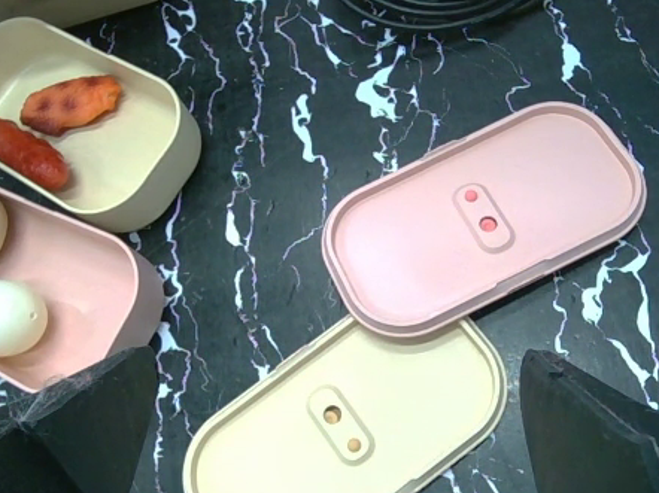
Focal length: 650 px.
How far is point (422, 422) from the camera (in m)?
0.356
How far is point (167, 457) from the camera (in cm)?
38.2
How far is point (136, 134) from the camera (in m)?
0.449
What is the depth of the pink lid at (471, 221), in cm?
37.9
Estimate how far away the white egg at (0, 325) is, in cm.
39.3
